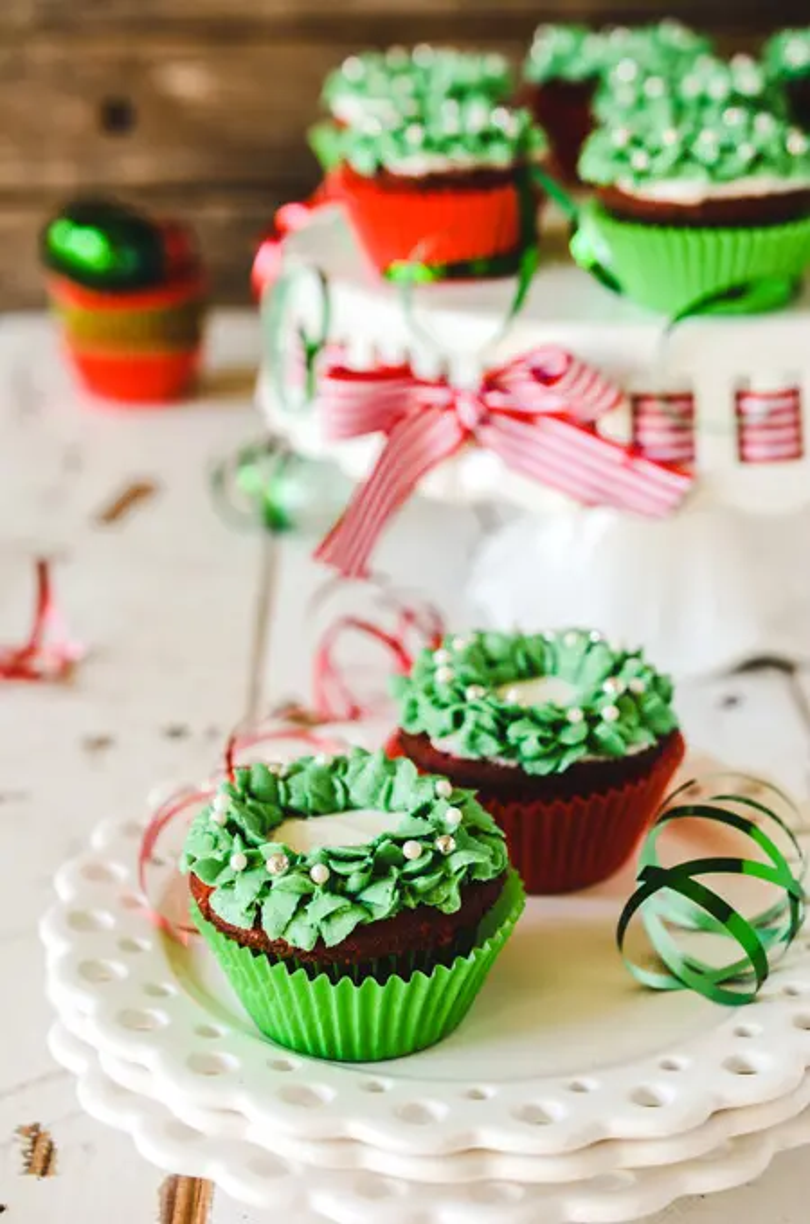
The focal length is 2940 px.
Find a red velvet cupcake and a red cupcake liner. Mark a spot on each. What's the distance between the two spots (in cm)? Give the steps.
Red velvet cupcake: pixel (546, 746), depth ≈ 68.9 cm
Red cupcake liner: pixel (576, 823), depth ≈ 69.2 cm
Offset in the image plane ≈ 2.0 cm
Depth offset = 69.2 − 68.9 = 0.3 cm
Total distance = √(offset in the image plane² + depth offset²) = √(2.0² + 0.3²) = 2.0 cm
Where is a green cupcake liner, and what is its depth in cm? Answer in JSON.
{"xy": [368, 1001], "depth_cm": 61.9}
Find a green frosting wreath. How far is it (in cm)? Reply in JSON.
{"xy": [339, 872], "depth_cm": 61.9}
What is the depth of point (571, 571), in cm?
89.9
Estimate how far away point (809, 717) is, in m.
0.866
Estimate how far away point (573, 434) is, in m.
0.805
